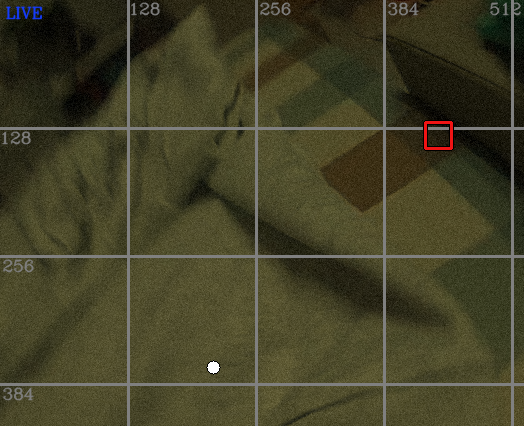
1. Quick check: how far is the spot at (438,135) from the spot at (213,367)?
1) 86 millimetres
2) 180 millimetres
2
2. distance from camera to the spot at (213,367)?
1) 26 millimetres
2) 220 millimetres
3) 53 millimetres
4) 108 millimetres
2
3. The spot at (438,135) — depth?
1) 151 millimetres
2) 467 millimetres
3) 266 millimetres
3
